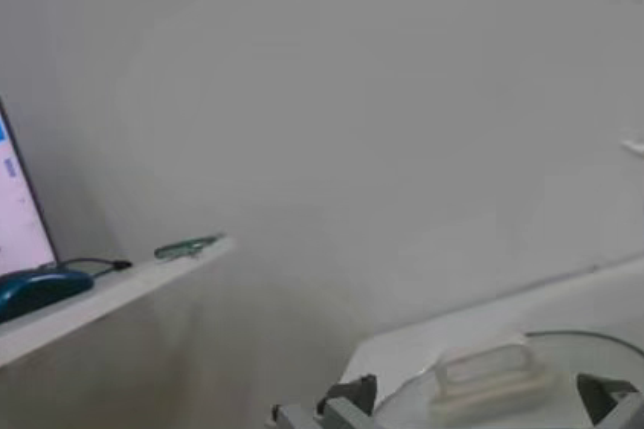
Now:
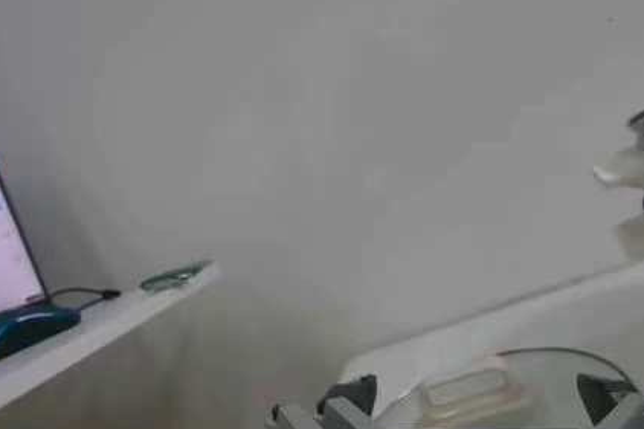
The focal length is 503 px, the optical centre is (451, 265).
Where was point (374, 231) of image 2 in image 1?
[390, 210]
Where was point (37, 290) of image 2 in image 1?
[49, 258]
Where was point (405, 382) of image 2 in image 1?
[421, 362]
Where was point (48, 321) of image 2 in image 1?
[60, 282]
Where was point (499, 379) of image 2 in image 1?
[522, 356]
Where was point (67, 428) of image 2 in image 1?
[76, 400]
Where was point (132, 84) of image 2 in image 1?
[149, 53]
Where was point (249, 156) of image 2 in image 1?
[266, 130]
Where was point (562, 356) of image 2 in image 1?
[583, 339]
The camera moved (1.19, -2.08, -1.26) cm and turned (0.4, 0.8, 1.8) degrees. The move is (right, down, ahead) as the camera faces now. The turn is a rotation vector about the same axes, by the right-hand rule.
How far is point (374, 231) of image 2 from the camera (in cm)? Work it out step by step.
Same point in image 1: (390, 210)
Lens distortion: small
With the camera's turn undone = (390, 210) rotated by (-0.4, -0.8, -1.8) degrees = (381, 216)
Disparity in y = 216 - 231 = -15 px
Pixels from centre = 216 - 265 = -49 px
Depth = (focal length × move down - pixels from centre × move ahead) / disparity = (503 × (-2.08) - (-49) × (-1.26)) / (-15) = (-1046.24 - 61.74) / (-15) = -1107.98 / (-15) = 73.9 cm
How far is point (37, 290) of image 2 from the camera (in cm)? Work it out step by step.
Same point in image 1: (49, 258)
Lens distortion: too large to triangulate
Estimated depth ≈ 66.4 cm
